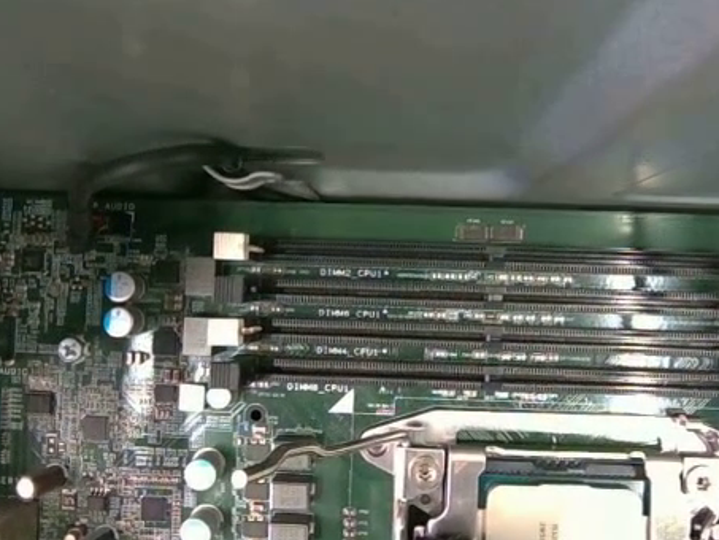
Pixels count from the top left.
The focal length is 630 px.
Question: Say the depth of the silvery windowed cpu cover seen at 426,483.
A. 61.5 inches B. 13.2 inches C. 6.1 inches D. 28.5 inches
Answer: C. 6.1 inches

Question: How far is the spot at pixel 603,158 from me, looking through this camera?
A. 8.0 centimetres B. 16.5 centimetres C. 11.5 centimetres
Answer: C. 11.5 centimetres

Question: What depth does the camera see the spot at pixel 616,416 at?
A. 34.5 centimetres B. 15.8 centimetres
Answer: B. 15.8 centimetres

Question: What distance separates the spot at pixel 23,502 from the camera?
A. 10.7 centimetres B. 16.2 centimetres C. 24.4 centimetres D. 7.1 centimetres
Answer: B. 16.2 centimetres

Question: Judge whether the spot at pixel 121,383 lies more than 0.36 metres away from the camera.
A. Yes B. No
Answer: B. No

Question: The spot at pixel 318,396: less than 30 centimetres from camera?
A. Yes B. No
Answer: A. Yes

